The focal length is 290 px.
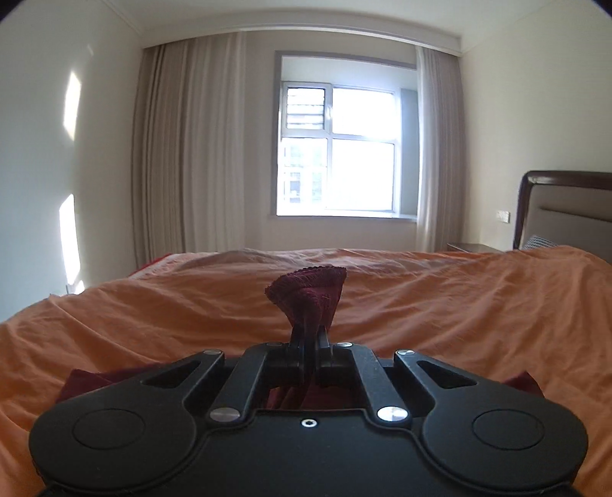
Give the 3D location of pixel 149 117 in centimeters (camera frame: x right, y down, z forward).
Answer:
(-149.1, -136.6, 209.6)

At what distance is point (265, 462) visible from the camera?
1.89 inches

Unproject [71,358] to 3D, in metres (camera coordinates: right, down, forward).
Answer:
(-0.298, 0.118, 0.250)

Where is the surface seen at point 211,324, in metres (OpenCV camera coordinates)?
(-0.142, 0.086, 0.392)

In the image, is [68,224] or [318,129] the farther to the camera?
[318,129]

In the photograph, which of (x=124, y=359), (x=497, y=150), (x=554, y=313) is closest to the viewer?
(x=124, y=359)

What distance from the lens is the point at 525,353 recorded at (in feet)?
1.07

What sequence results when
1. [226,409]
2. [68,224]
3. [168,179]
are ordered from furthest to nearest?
[168,179] > [68,224] > [226,409]

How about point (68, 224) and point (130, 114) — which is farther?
point (130, 114)

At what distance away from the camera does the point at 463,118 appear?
226.5 cm

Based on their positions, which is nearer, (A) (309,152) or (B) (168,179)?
(B) (168,179)

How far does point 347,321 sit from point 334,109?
3135 mm

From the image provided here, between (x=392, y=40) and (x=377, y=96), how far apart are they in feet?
2.58

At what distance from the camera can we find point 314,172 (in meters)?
3.00

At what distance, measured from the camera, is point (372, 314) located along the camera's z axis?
0.45 metres

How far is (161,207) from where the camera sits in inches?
91.16

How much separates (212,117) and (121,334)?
244.6 centimetres

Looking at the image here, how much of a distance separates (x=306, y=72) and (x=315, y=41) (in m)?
0.46

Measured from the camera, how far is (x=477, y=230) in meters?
2.28

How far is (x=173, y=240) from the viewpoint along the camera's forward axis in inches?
94.51

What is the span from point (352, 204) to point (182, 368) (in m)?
3.17

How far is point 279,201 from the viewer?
2.63 meters

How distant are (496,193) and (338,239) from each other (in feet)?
4.93
